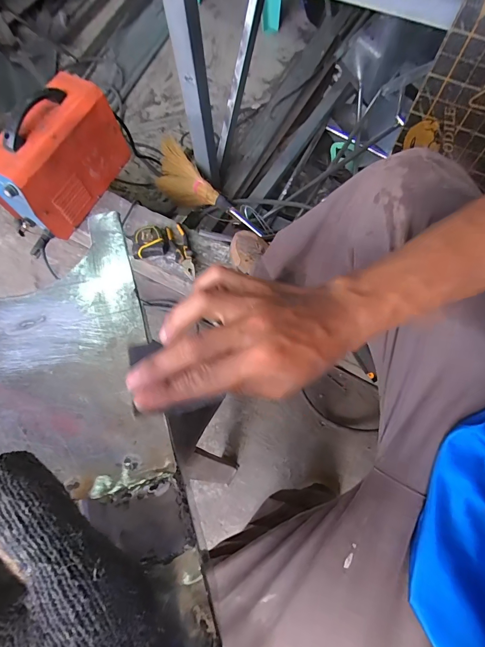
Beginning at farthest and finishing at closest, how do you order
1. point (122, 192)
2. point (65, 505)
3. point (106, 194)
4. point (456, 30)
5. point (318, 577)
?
point (122, 192) → point (106, 194) → point (456, 30) → point (318, 577) → point (65, 505)

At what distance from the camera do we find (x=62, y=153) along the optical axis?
731mm

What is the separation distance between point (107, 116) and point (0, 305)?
0.73m

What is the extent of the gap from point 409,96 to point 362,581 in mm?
1376

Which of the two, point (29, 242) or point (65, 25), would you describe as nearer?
point (29, 242)

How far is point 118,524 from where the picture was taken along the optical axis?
19.5 cm

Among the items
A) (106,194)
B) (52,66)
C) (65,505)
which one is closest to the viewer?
(65,505)

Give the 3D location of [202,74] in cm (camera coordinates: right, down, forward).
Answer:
(-9.0, -55.9, 73.6)

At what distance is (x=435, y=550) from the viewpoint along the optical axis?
297 millimetres

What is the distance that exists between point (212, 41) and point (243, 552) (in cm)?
205.6

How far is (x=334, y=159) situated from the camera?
1.23 metres

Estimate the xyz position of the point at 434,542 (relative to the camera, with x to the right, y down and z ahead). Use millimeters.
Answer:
(174, 199, 298)

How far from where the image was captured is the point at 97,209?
89.6cm

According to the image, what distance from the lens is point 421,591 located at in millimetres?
291

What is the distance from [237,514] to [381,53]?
5.426 feet

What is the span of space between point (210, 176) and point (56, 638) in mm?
1057

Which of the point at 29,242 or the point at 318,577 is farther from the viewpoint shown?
the point at 29,242

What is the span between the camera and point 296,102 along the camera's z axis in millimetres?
1261

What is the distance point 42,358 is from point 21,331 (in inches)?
1.24

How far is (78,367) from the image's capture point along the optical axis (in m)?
0.24

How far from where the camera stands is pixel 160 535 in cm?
19.5

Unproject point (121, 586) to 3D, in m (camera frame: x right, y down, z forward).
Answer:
(-0.049, 0.107, 0.133)
